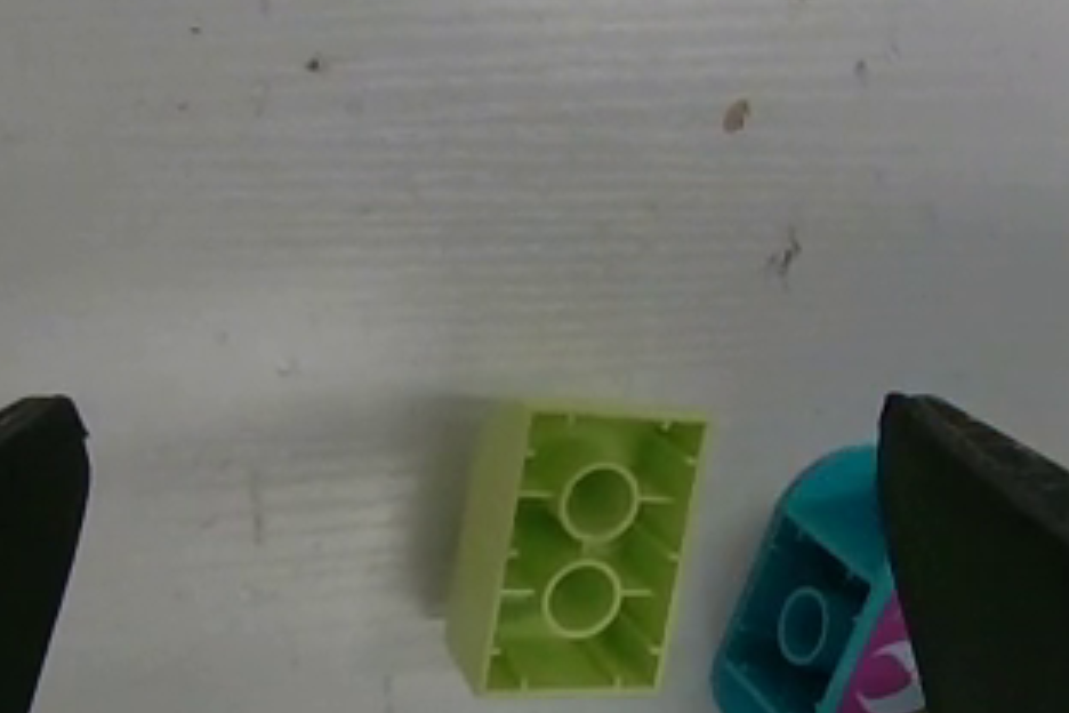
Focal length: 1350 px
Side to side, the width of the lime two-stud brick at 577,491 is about 3 cm.
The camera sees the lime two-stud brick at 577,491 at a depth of 21 cm.
